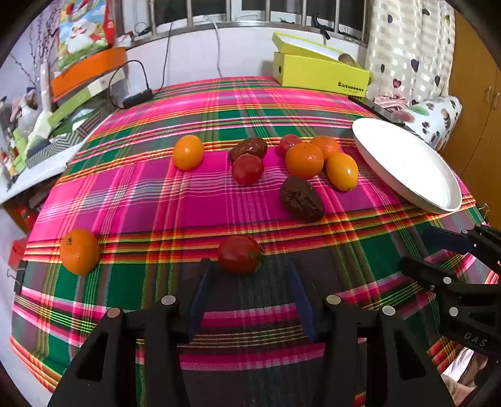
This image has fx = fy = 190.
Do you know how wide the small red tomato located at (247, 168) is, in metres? Approximately 0.027 metres.
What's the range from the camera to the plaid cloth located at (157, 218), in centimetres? Close to 15.3 centimetres.
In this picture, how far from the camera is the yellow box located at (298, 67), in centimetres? I'd estimate 38.2 centimetres.
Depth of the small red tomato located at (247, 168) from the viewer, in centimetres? Roughly 16.4 centimetres from the viewpoint.
